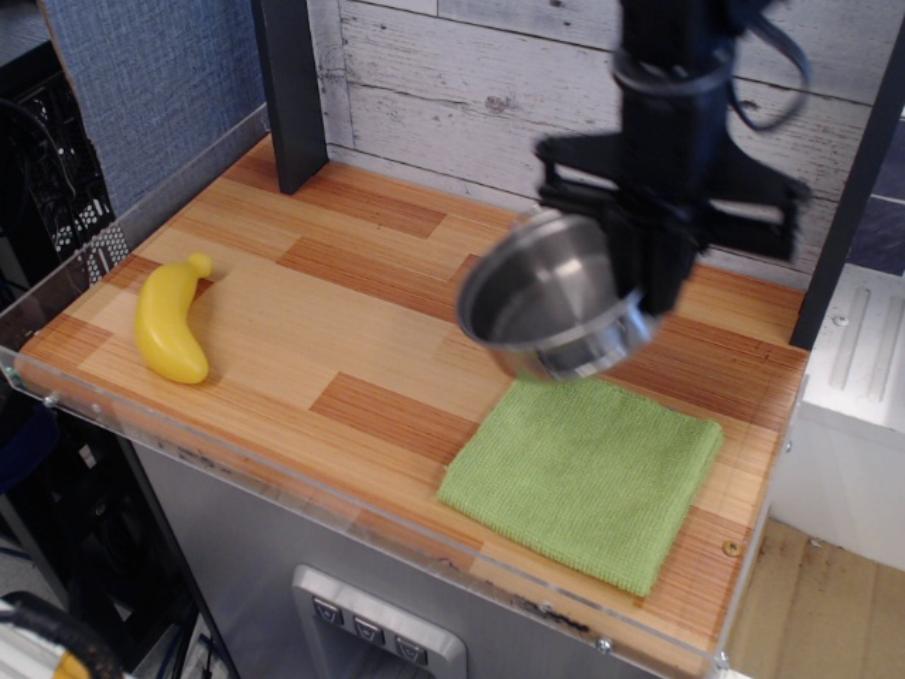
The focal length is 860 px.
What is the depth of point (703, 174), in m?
0.315
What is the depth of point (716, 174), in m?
0.314
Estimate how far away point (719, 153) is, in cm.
32.2
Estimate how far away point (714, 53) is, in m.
0.277
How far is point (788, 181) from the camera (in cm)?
30.7
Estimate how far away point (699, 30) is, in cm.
26.3
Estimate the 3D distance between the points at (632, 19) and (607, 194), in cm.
8.1
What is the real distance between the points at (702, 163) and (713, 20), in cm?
5.6
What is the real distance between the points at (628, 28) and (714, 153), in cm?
6.8
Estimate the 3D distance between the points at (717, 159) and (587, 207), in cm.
5.3
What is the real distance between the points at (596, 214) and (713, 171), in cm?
5.0
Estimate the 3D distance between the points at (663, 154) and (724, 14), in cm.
5.6
